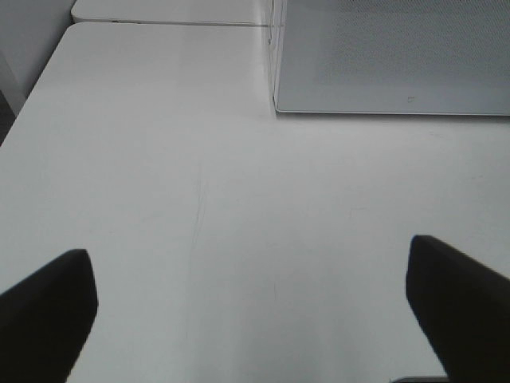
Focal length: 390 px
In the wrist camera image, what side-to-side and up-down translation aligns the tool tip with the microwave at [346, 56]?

Slide 116 mm to the right and 37 mm up.

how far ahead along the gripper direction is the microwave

Something like 388 mm.

